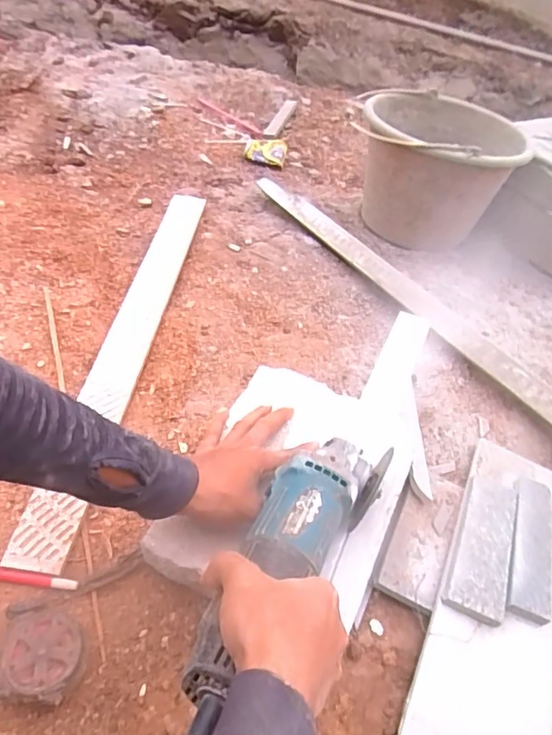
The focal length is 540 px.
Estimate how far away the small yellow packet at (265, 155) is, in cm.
120.6
